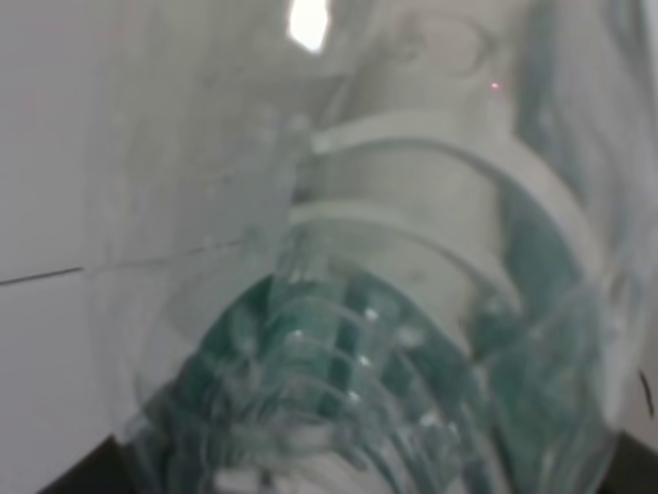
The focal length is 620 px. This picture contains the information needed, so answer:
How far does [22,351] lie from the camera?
0.358 metres

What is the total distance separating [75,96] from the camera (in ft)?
1.113

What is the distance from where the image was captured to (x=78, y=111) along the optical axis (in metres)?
0.341

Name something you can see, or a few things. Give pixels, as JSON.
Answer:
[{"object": "clear plastic bottle", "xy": [350, 310]}]

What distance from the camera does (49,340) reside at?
357 millimetres
